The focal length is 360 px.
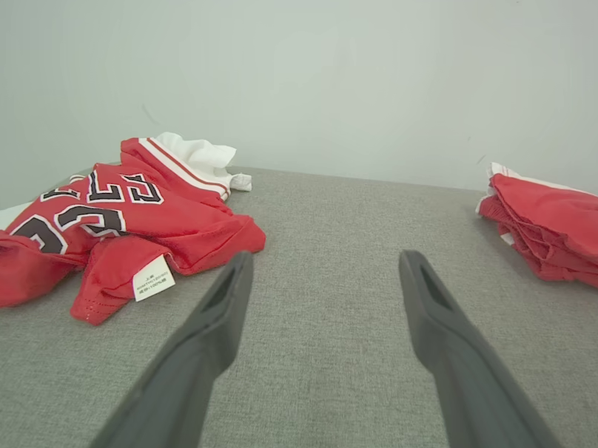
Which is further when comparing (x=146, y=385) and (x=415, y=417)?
(x=415, y=417)

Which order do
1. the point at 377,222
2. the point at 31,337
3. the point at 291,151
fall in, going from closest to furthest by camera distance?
the point at 31,337 → the point at 377,222 → the point at 291,151

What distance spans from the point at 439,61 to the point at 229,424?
58.6cm

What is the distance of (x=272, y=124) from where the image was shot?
633mm

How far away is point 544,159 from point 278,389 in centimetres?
64.5

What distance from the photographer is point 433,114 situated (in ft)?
1.975

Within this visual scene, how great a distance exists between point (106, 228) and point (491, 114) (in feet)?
1.954

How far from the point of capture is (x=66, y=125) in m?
0.662

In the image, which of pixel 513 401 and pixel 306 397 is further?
pixel 306 397

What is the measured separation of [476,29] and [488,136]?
0.168 meters

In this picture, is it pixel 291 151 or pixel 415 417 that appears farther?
pixel 291 151

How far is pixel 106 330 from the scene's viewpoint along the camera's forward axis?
23.9 centimetres

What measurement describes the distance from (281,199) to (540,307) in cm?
26.8

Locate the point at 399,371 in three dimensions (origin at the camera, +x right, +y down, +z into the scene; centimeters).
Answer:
(6.4, 9.3, 21.5)

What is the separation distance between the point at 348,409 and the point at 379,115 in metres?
0.516

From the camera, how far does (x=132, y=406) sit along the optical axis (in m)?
0.062

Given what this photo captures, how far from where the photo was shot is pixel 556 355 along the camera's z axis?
0.227 m

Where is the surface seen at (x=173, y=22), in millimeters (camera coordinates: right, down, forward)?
(-188, -306, 580)

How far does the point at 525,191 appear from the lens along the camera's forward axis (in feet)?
1.098

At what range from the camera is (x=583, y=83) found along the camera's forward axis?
1.834 feet

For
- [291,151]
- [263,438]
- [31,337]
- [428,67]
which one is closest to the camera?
[263,438]

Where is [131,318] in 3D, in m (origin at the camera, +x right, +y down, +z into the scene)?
(-0.113, 0.065, 0.247)

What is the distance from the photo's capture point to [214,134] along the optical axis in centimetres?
64.8
